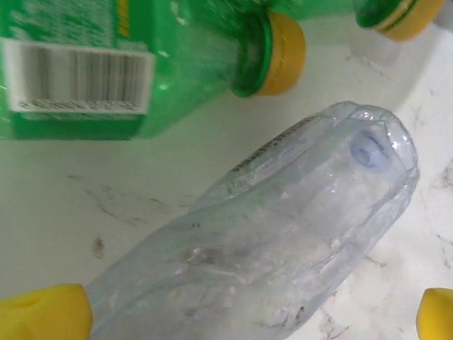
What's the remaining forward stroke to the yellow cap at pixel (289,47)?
Approximately 6.7 centimetres.
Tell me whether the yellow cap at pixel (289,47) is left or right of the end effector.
Right for the yellow cap at pixel (289,47).
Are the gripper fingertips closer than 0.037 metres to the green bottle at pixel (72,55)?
Nope
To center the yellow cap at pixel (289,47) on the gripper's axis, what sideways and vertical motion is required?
The gripper should go 1.2 centimetres right and 5.5 centimetres up.
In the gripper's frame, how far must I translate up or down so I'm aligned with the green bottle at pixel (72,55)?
Move 6.0 centimetres up.
